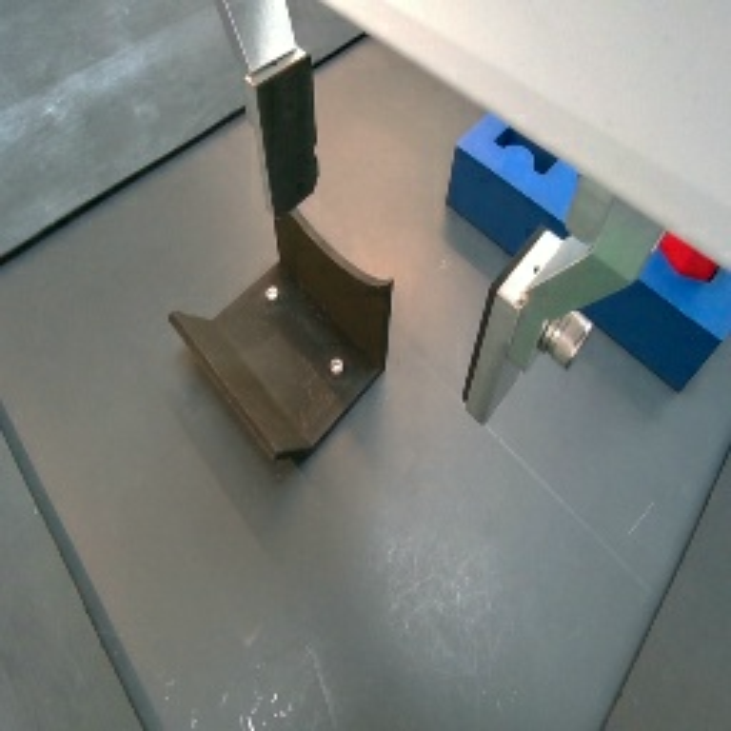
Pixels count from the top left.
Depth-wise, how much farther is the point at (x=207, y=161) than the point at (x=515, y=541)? 16.5 centimetres.
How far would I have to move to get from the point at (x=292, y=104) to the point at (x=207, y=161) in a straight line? 35.0 centimetres.
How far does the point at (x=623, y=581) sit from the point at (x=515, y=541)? 6.8 centimetres.
